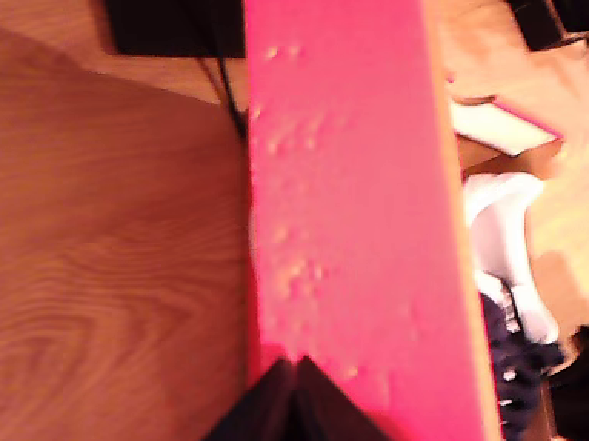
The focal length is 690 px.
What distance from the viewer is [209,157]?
443 mm

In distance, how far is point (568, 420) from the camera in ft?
1.627

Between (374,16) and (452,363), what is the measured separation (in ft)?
0.228

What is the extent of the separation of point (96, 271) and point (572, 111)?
1.893ft

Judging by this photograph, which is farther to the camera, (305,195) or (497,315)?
(497,315)

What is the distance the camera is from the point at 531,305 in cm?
43.6

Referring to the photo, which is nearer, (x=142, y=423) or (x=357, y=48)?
(x=357, y=48)

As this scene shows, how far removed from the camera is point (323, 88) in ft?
0.460

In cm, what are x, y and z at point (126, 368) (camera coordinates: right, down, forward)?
(-9.0, 8.0, 37.2)

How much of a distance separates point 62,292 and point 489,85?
0.467 meters

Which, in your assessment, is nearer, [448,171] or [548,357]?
[448,171]

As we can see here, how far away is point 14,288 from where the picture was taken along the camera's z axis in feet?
1.136

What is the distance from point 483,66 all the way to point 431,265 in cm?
59.2

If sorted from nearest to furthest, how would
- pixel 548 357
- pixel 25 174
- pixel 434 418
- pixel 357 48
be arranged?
pixel 434 418
pixel 357 48
pixel 25 174
pixel 548 357

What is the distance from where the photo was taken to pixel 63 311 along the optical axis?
1.178ft

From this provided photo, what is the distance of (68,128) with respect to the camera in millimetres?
388

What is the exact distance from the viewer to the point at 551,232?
0.669m

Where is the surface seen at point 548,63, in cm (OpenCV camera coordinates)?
(26.9, -16.7, 75.2)

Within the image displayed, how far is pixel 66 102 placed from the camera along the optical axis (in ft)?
1.284

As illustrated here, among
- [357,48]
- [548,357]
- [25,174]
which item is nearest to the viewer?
[357,48]

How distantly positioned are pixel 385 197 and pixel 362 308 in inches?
0.83

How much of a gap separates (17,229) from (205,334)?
0.121 metres

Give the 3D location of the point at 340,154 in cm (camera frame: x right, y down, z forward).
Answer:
(0.9, -1.3, 13.5)
